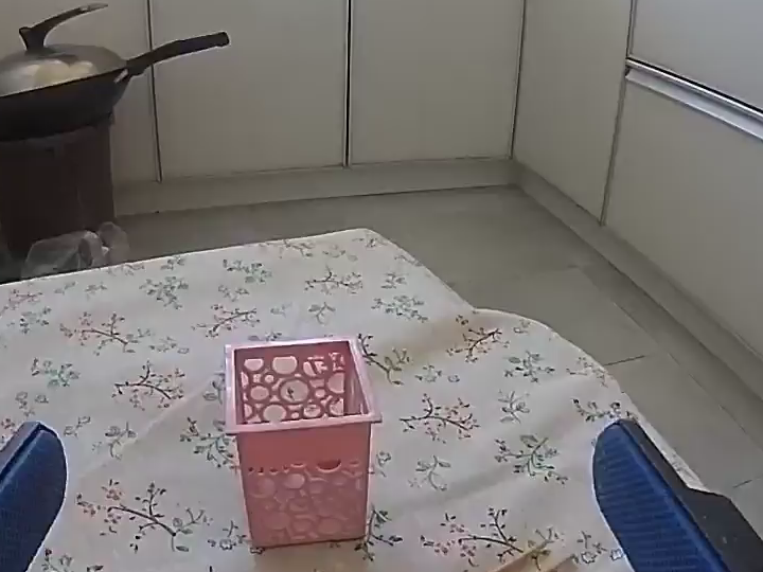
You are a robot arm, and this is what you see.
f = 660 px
In this image, is the upright pink holder narrower than 100 mm? Yes or no? -> yes
Need depth of the upright pink holder from the camera. -> about 323 mm
What distance separates the small table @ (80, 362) from the camera? -> about 500 mm
